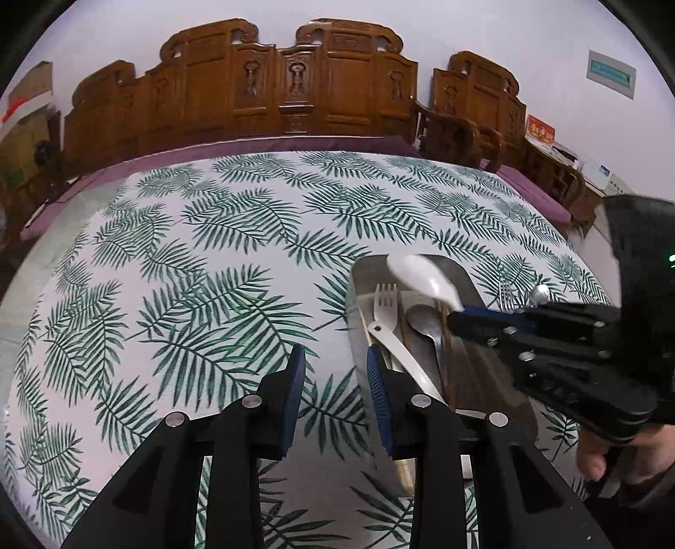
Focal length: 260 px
- farther from camera: pixel (295, 153) than the metal spoon at (424, 321)?
- Yes.
- As seen in the photo, which lies farther from the camera: pixel (549, 185) or the tray at (367, 274)? Reply in plain English.
- It would be pixel (549, 185).
- Which one is more in the foreground, the white fork at (386, 308) or pixel (538, 222)? Reply in plain English.
- The white fork at (386, 308) is closest.
